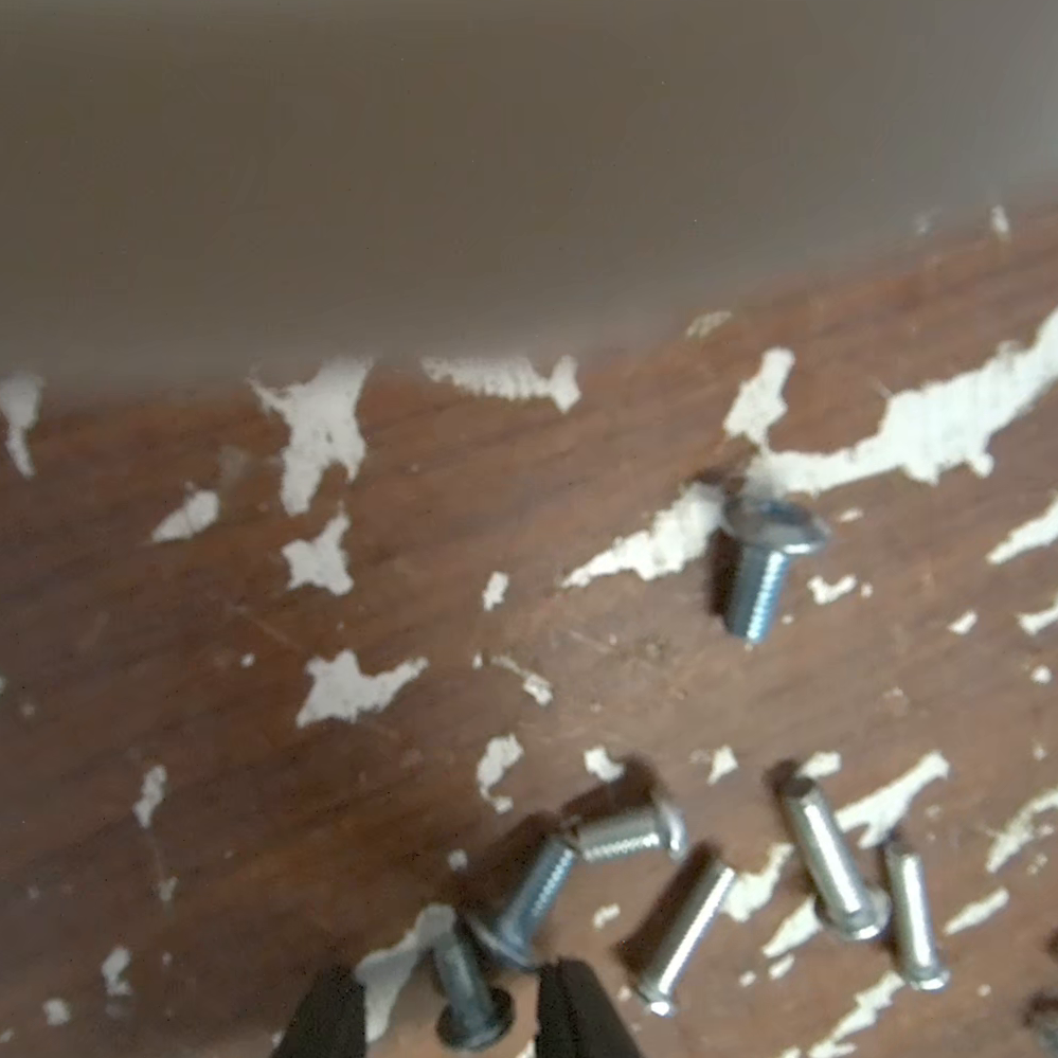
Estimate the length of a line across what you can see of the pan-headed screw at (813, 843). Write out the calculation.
Physical size ≈ 2.3 cm
Endpoints: (780, 787), (870, 937)
Size in the image = √((870 − 780)² + (937 − 787)²) = 175 px
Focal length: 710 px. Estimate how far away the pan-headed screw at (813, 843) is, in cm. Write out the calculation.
Distance = focal length × physical size ÷ size in the image = 710 × 2.3 ÷ 175 = 9.3 cm
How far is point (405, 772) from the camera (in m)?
0.088
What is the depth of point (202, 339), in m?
0.070
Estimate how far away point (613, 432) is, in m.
0.079
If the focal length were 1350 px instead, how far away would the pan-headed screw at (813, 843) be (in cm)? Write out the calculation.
Distance = focal length × physical size ÷ size in the image = 1350 × 2.3 ÷ 175 = 17.7 cm
